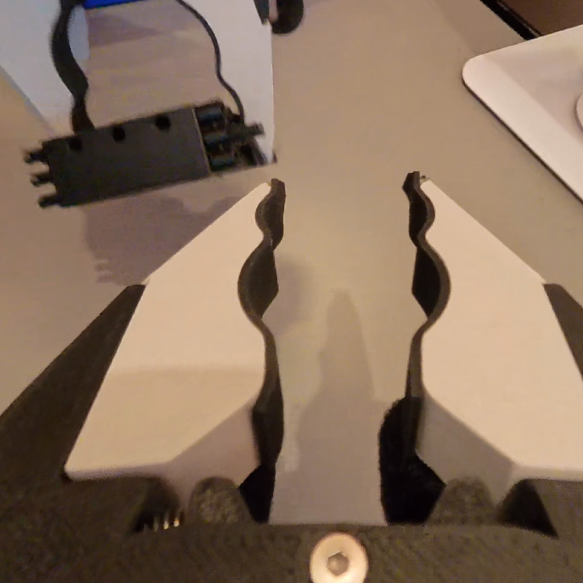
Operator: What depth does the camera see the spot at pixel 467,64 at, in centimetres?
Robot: The distance between the lens and the spot at pixel 467,64 is 34.7 cm.
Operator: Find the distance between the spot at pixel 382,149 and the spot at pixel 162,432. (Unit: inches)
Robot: The real-world distance between the spot at pixel 382,149 and the spot at pixel 162,432 is approximately 11.0 in.
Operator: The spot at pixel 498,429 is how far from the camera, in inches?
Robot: The spot at pixel 498,429 has a depth from the camera of 2.7 in.
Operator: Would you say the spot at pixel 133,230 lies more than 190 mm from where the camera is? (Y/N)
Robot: Y
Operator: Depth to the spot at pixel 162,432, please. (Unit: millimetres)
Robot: Measured from the camera, the spot at pixel 162,432 is 72 mm away.
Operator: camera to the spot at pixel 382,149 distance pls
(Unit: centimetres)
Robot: The distance from the camera to the spot at pixel 382,149 is 31.3 cm.
